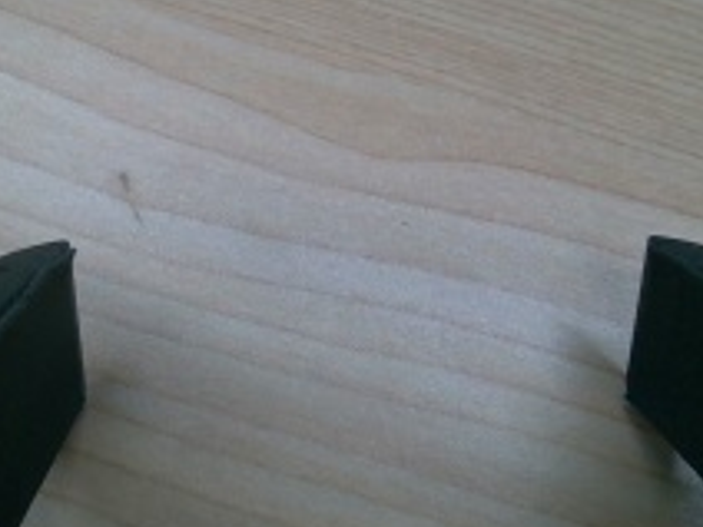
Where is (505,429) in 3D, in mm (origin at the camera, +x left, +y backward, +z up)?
(-21, -103, -23)

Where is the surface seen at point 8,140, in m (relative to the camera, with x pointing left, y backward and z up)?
(0.057, -0.116, 0.021)

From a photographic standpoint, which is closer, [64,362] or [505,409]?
[64,362]

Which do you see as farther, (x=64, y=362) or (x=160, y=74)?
(x=160, y=74)

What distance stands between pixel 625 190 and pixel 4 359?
9.7 cm

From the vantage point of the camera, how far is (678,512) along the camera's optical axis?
0.330ft

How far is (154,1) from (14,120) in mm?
35

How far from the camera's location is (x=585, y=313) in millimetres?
111

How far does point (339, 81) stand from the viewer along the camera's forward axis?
12.6 centimetres

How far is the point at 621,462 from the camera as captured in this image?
103 mm

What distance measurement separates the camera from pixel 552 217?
0.385 feet

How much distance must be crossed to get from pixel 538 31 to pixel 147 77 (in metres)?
0.072

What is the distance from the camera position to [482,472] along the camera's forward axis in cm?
10.0

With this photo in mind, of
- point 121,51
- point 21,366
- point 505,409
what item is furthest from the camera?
point 121,51

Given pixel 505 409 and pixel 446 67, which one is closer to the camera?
pixel 505 409

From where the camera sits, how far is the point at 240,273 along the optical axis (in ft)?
0.360

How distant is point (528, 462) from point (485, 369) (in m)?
0.014

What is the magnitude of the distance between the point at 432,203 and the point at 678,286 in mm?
42

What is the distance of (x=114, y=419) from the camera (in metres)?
0.099

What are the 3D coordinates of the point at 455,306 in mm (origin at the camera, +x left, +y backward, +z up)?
(-15, -110, -6)

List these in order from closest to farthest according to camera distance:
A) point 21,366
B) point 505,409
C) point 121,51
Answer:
point 21,366
point 505,409
point 121,51

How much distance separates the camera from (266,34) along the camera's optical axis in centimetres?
13.0
